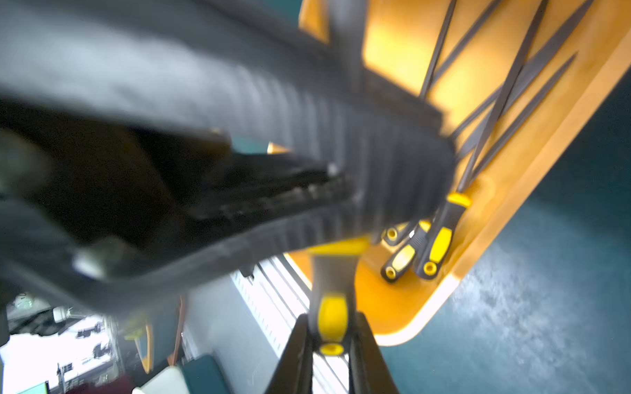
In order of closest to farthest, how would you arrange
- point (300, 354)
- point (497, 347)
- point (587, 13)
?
point (300, 354) < point (587, 13) < point (497, 347)

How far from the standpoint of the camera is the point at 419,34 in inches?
6.85

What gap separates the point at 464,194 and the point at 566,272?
66 mm

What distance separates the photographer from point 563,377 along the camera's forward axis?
0.135 metres

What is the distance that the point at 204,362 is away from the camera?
47.9 centimetres

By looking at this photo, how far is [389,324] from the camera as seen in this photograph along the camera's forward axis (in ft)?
0.502

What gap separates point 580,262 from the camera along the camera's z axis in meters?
0.127

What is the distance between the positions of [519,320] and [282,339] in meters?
0.261

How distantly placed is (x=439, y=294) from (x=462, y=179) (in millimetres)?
79

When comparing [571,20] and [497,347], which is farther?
[497,347]

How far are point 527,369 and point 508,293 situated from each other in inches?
1.79

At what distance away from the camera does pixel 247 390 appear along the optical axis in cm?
39.2

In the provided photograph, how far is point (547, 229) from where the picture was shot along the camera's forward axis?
135mm

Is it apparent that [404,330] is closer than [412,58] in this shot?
Yes

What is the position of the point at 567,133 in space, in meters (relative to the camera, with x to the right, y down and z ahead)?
(0.091, -0.021, 0.083)

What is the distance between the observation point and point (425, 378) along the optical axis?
7.41 inches

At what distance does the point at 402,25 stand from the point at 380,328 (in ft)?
0.686

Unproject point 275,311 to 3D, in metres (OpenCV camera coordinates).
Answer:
(-0.053, 0.145, 0.315)

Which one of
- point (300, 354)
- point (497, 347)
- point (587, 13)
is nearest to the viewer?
point (300, 354)

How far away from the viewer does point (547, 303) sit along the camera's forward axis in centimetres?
13.7

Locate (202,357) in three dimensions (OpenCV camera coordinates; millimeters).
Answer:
(-237, 314, 489)

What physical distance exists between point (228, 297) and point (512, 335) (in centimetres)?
39.0
